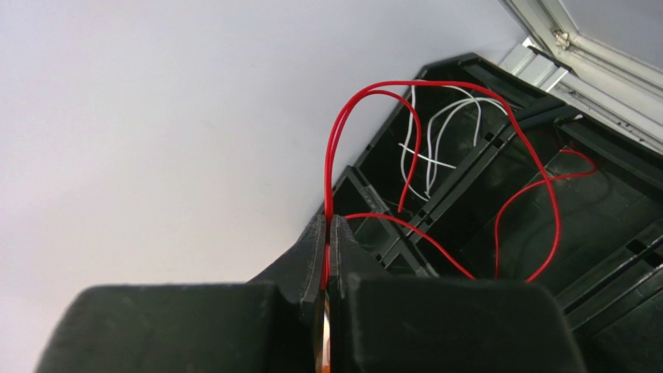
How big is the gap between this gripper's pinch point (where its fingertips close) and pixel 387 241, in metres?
0.194

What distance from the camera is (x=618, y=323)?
249mm

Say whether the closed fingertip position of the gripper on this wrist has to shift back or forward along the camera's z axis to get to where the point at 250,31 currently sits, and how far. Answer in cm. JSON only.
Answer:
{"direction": "forward", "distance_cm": 12.5}

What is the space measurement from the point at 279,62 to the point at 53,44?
165mm

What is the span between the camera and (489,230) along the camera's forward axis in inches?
13.22

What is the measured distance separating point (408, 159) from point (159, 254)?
32.8cm

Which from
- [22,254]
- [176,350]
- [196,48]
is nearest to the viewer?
[176,350]

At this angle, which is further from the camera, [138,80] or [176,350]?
[138,80]

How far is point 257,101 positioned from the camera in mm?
319

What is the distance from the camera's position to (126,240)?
379mm

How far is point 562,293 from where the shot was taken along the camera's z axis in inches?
8.76

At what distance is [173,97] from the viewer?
0.289 metres

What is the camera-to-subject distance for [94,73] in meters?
0.254

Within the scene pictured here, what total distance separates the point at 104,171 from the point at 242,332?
0.347 meters

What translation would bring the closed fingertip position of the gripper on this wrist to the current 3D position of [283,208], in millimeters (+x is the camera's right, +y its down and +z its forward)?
(-57, 13, 290)

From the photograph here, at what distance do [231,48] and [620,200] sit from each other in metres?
0.338

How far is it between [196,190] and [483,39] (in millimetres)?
354

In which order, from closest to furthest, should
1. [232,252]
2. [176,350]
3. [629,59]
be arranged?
[176,350] → [629,59] → [232,252]

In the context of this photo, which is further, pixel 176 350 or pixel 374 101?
pixel 374 101

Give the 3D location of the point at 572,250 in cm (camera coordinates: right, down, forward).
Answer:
(20.8, 5.5, 28.1)

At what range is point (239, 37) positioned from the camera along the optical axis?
27.3 cm

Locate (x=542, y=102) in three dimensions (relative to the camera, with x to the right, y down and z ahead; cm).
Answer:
(18.3, -7.1, 28.2)

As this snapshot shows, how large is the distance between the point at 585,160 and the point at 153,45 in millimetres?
369

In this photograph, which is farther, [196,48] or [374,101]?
[374,101]

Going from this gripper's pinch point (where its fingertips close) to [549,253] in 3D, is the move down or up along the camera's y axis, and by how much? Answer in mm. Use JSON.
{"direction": "down", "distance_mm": 43}

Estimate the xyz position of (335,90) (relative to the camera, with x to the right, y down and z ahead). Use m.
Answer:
(0.009, -0.097, 0.343)

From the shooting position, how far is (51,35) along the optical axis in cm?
22.9
